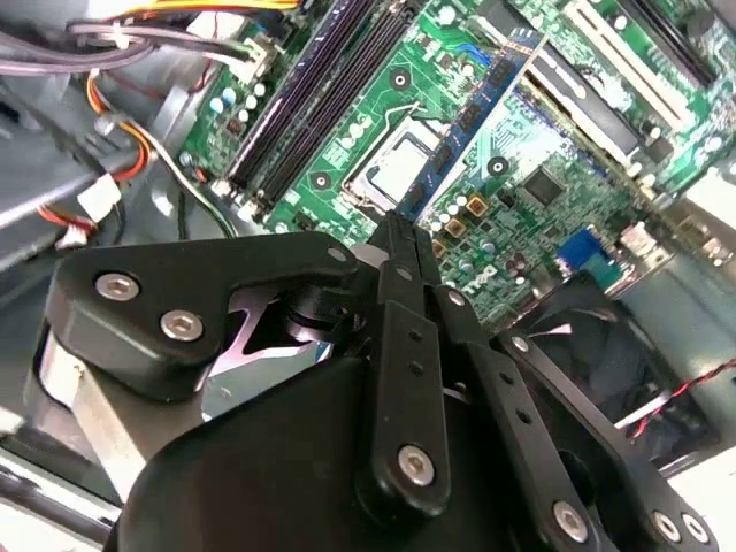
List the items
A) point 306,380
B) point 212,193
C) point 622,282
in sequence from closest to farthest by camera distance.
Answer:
point 306,380 → point 622,282 → point 212,193

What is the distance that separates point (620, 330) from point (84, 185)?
0.255 metres

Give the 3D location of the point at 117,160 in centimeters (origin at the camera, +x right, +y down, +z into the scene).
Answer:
(-13.4, -6.0, 24.4)

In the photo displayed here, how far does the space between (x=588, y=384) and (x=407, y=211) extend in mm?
109

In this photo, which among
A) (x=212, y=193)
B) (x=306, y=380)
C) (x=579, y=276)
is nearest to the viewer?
(x=306, y=380)

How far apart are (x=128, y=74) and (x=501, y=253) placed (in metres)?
0.257

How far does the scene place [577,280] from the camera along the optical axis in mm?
235

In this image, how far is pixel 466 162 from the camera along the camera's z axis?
0.266 m

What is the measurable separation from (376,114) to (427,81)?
3.3 centimetres

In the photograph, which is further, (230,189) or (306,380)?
(230,189)

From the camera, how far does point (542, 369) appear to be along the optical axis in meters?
0.116

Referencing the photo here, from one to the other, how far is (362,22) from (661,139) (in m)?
0.175

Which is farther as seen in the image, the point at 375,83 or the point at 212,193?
the point at 212,193

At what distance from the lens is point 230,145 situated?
273mm

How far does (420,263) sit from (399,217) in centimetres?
3.0

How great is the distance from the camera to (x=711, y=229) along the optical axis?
0.708 ft

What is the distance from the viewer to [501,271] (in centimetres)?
29.9

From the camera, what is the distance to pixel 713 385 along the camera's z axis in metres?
0.165

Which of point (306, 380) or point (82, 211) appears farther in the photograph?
point (82, 211)

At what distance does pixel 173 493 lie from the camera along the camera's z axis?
0.054 m

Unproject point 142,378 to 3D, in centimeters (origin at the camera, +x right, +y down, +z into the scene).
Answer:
(-3.5, 1.7, 7.0)

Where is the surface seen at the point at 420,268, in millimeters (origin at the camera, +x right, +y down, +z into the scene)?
(17, -1, 142)

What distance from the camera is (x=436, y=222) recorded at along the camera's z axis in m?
0.282
